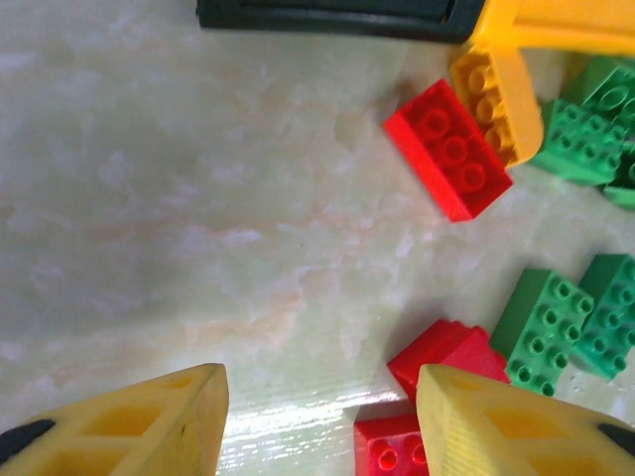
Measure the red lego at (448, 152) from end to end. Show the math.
Real size: about 6.2 cm
Edge pixels: (412, 101), (486, 205)
Size in pixels = sqrt((486 - 412)^2 + (205 - 101)^2) = 128 px
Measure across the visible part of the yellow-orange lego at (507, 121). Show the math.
Real size: about 6.1 cm
Edge pixels: (477, 46), (524, 162)
Size in pixels = sqrt((524 - 477)^2 + (162 - 46)^2) = 125 px
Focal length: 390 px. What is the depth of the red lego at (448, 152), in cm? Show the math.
Depth = focal length * real size / size in pixels = 390 * 6.2 / 128 = 18.9 cm
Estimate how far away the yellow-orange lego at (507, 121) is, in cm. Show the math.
Depth = focal length * real size / size in pixels = 390 * 6.1 / 125 = 19.0 cm
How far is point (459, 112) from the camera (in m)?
0.19
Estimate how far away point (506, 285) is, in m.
0.22
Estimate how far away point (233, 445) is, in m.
0.18
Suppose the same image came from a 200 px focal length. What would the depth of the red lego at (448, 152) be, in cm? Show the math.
Depth = focal length * real size / size in pixels = 200 * 6.2 / 128 = 9.7 cm
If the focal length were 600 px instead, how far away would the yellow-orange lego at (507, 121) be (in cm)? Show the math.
Depth = focal length * real size / size in pixels = 600 * 6.1 / 125 = 29.3 cm
